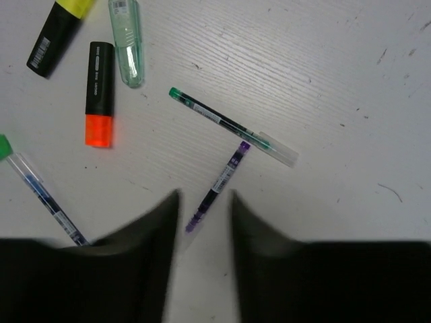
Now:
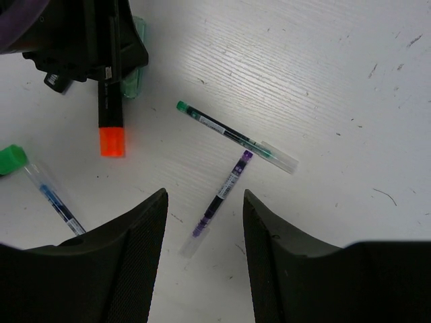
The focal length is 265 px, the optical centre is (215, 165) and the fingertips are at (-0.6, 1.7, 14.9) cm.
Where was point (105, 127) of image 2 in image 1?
[92, 115]
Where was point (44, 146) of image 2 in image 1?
[29, 135]
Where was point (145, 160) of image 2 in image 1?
[135, 150]
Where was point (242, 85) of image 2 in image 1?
[239, 70]
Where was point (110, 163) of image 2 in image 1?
[98, 153]
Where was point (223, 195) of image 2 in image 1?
[218, 189]
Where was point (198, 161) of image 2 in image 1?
[192, 152]
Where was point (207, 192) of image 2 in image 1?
[201, 185]
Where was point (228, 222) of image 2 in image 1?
[223, 216]
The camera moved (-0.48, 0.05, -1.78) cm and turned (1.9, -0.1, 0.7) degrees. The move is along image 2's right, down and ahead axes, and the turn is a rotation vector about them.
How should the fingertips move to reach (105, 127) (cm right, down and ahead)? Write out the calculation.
Match in image 1: (92, 115)
Lens distortion: small
Without the rotation = (92, 115) rotated by (-1.9, 0.1, -0.7) degrees = (93, 126)
Parallax in x = 93 − 105 = -12 px
Pixels from centre = 93 − 215 = -122 px
Depth = (focal length × move right − pixels from centre × move ahead) / parallax = (265 × (-0.48) − (-122) × (-1.78)) / (-12) = (-127.2 − 217.16) / (-12) = -344.36 / (-12) = 28.7 cm
Right of the camera = (x − centre x) × depth / focal length = (105 − 215) × 28.7 / 265 = -11.9 cm
Down from the camera = (y − centre y) × depth / focal length = (127 − 165) × 28.7 / 265 = -4.1 cm
Offset = (right, down, depth) − fingertips = (-11.9, -4.1, 28.7) − (-0.6, 1.7, 14.9) = (-11.3, -5.8, 13.8) cm
Between the fingers? no
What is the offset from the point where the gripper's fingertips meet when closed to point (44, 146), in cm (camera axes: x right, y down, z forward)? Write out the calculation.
Match in image 1: (29, 135)
Lens distortion: small
Without the rotation = (29, 135) rotated by (-1.9, 0.1, -0.7) degrees = (30, 146)
Parallax in x = 30 − 44 = -14 px
Pixels from centre = 30 − 215 = -185 px
Depth = (focal length × move right − pixels from centre × move ahead) / parallax = (265 × (-0.48) − (-185) × (-1.78)) / (-14) = (-127.2 − 329.3) / (-14) = -456.5 / (-14) = 32.6 cm
Right of the camera ≈ -21.3 cm
Down from the camera ≈ -2.4 cm
Offset = (right, down, depth) − fingertips = (-21.3, -2.4, 32.6) − (-0.6, 1.7, 14.9) = (-20.7, -4.1, 17.7) cm
Between the fingers? no
